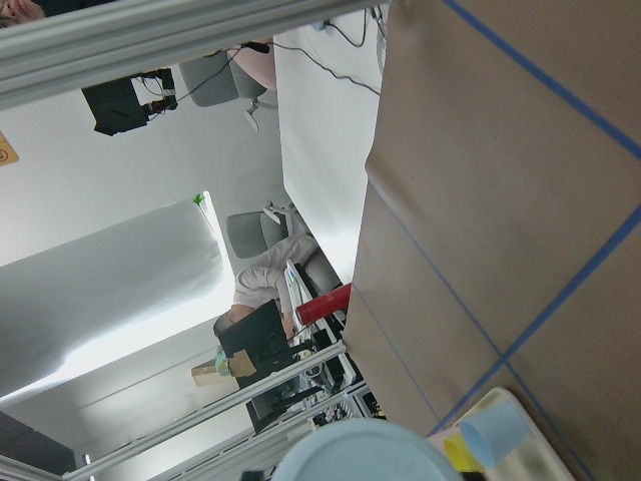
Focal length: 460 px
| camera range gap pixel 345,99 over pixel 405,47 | 467 mm |
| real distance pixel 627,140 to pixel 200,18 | 417 mm |
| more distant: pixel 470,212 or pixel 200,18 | pixel 470,212 |
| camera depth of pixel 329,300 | 1454 mm |
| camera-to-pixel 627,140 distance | 395 mm |
